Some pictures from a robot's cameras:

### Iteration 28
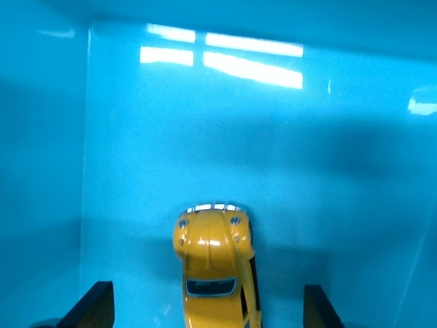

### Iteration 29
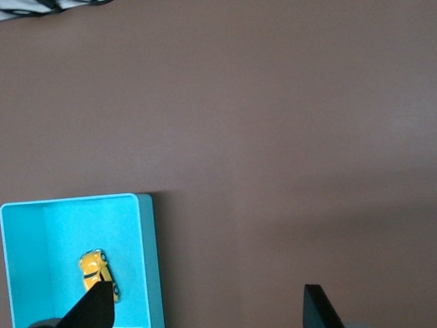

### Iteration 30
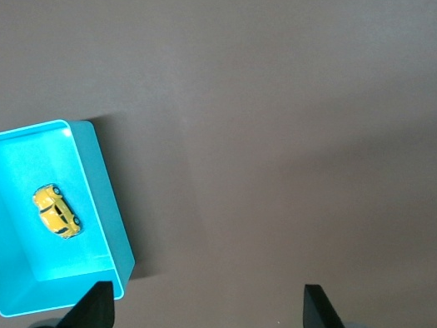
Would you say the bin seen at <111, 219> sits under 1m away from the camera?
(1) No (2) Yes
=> 2
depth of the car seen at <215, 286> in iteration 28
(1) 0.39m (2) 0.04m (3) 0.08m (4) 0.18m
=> 4
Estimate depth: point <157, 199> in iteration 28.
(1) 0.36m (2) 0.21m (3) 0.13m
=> 2
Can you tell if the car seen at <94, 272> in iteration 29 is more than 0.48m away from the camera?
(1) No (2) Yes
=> 2
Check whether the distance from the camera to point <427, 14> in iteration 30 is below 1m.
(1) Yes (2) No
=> 1
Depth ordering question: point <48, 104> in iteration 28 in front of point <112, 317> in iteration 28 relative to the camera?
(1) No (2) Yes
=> 1
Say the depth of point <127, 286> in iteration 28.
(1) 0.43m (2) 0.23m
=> 2
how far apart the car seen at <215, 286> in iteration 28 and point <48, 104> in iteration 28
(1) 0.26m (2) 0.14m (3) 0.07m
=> 2
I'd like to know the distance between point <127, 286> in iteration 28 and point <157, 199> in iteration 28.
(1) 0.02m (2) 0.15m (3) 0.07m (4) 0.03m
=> 3
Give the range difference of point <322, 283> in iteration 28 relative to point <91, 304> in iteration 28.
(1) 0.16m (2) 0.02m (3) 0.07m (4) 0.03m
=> 3
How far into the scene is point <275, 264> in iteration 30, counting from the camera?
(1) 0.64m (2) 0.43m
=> 1
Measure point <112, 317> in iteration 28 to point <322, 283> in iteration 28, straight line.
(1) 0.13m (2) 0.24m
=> 1
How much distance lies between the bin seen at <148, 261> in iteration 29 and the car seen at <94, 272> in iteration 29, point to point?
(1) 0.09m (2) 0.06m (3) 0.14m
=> 3
